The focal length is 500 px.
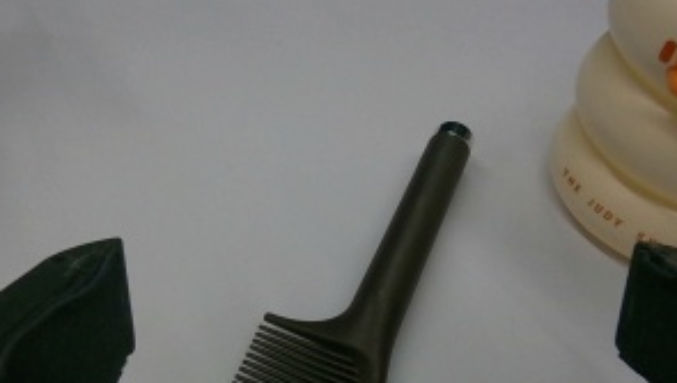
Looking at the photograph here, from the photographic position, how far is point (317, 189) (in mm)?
224

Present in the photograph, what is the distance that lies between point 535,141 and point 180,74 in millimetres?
196

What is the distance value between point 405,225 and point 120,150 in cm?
14.7

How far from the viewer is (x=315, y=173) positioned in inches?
9.11

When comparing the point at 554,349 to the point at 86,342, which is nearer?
the point at 86,342

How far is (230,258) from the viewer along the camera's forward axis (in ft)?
0.65

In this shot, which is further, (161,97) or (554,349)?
(161,97)

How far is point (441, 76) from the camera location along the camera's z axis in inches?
11.26

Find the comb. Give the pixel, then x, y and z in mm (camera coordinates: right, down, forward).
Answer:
[349,363], at (4, 54, 153)

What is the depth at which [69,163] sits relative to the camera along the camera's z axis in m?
0.24

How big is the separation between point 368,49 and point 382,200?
0.12 meters

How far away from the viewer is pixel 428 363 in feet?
0.55

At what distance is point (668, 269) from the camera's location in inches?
3.10

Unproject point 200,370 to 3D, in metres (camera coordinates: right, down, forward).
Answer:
(-0.047, 0.061, 0.164)

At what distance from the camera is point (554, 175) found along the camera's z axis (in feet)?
0.70

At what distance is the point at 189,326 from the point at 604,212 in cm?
15.7

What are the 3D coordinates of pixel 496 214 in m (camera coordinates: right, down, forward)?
(0.067, 0.010, 0.213)

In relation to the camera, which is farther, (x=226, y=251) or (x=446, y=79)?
(x=446, y=79)
